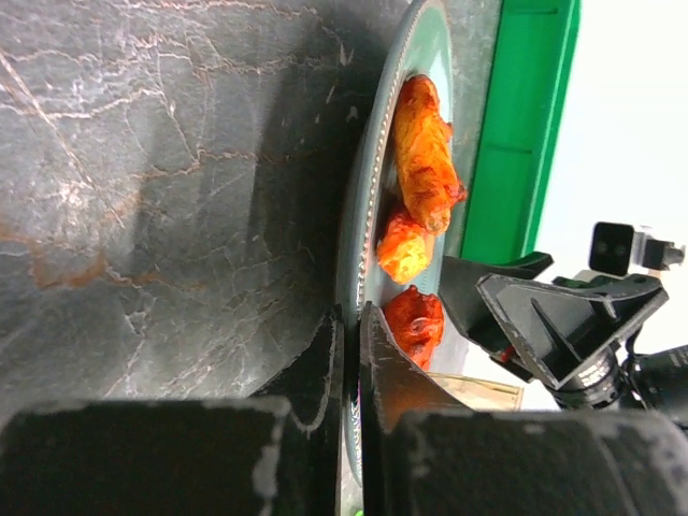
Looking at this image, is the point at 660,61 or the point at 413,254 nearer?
the point at 413,254

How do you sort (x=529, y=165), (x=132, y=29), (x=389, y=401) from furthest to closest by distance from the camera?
(x=529, y=165)
(x=132, y=29)
(x=389, y=401)

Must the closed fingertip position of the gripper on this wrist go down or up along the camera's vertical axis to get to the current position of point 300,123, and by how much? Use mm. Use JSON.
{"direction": "up", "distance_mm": 68}

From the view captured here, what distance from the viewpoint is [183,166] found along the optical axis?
0.12 meters

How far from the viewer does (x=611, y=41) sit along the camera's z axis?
0.62 metres

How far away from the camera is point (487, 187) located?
0.46 meters

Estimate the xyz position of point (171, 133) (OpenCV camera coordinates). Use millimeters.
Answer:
(-43, -31, 117)

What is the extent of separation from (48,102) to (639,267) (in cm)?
37.8

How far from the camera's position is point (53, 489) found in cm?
3.1

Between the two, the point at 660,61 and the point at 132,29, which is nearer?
the point at 132,29

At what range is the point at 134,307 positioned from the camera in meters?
0.12

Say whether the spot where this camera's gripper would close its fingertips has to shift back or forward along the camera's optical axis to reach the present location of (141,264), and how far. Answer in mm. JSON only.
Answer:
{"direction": "back", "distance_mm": 32}

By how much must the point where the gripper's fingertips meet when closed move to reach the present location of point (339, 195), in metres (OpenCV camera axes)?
(-0.005, -0.048, 0.058)

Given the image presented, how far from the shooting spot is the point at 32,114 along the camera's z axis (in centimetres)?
8.7

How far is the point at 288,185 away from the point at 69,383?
0.306 ft

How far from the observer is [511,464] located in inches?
1.21

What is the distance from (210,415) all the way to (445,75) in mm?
257

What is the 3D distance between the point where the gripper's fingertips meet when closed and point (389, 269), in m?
0.04

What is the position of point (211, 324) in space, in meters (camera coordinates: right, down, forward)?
(-0.041, 0.021, 0.146)

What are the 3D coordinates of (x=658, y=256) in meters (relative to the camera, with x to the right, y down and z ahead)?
(0.236, -0.001, 0.337)

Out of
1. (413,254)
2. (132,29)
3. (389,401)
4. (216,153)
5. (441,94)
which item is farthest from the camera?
(441,94)

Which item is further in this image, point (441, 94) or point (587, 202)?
point (587, 202)

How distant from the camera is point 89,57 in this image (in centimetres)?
9.4

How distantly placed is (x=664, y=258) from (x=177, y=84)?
0.36m

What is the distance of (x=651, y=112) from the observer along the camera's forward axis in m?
0.61

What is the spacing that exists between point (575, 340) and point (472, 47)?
0.778 feet

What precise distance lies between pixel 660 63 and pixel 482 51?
1.206 feet
